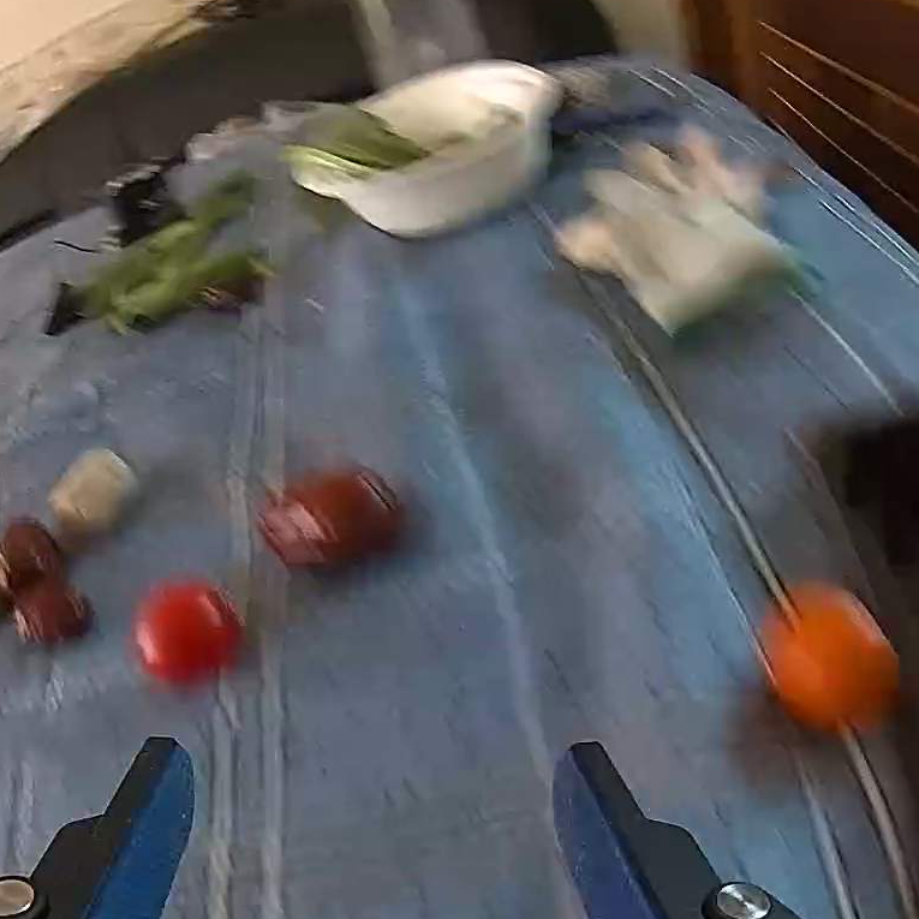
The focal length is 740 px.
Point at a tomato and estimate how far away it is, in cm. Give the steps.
Position in the image: (186, 630)
Endpoints: (170, 580), (204, 681)
Span in pixels = √((204 - 170)² + (681 - 580)²) = 107 px
Actual span ≈ 3.2 cm
Depth = focal length · actual span / span in pixels = 740 · 3.2 / 107 = 22.1 cm
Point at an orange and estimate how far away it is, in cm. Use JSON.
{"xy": [828, 656], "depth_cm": 13.8}
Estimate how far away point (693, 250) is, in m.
0.254
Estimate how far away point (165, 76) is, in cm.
113.8
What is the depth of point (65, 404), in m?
0.379
